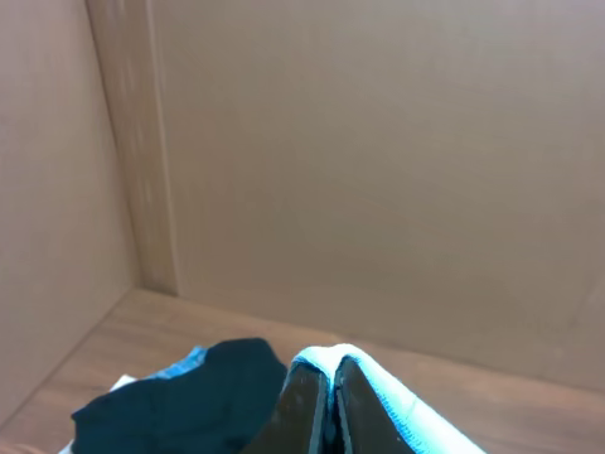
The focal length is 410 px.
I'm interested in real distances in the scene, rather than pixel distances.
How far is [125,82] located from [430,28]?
51.6 centimetres

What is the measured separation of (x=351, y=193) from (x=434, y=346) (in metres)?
0.389

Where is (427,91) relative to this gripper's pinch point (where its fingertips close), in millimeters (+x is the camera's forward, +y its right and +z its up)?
(518, 186, 241)

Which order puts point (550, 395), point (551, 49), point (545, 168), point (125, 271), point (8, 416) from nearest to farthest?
point (551, 49)
point (545, 168)
point (8, 416)
point (550, 395)
point (125, 271)

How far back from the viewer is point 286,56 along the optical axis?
0.640 meters

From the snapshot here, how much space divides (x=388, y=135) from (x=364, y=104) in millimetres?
64

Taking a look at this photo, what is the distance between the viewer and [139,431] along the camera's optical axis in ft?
1.703

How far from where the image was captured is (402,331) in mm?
853

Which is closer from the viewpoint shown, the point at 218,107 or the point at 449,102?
the point at 449,102

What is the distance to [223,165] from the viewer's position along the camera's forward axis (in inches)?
30.07

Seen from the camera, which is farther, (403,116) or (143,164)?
(143,164)

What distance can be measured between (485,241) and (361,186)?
0.246 meters

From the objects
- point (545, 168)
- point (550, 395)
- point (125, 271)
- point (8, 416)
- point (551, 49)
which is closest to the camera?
point (551, 49)

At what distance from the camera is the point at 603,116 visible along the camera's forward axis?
571 mm

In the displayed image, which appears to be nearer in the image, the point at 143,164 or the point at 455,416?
the point at 455,416

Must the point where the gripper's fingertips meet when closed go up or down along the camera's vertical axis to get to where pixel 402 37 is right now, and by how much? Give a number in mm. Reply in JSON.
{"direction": "up", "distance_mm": 310}

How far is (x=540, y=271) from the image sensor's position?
0.712 metres

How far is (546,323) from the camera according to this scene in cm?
76.1

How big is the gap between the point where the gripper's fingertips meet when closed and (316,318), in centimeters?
81.4

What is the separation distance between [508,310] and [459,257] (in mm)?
156

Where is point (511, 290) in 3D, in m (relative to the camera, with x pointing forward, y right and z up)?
(0.745, 0.395, -0.121)

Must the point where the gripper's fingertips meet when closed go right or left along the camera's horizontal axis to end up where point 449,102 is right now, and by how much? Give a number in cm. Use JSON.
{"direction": "right", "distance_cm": 22.0}

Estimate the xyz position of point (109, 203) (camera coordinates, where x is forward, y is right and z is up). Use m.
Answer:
(0.836, -0.379, 0.046)

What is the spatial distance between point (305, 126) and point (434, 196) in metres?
0.249

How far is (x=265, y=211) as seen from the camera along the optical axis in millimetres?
790

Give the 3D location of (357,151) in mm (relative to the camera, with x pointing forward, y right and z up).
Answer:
(687, 94, 126)

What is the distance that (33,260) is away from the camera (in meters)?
0.685
